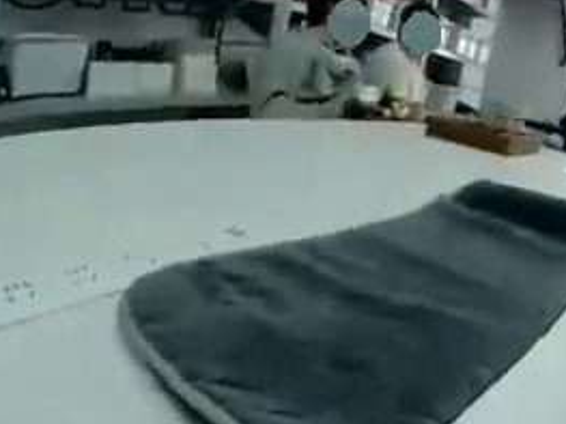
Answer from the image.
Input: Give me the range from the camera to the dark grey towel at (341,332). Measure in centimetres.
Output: 20.8 centimeters
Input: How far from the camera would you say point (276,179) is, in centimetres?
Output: 51.4 centimeters
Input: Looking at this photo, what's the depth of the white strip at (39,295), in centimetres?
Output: 22.9 centimeters
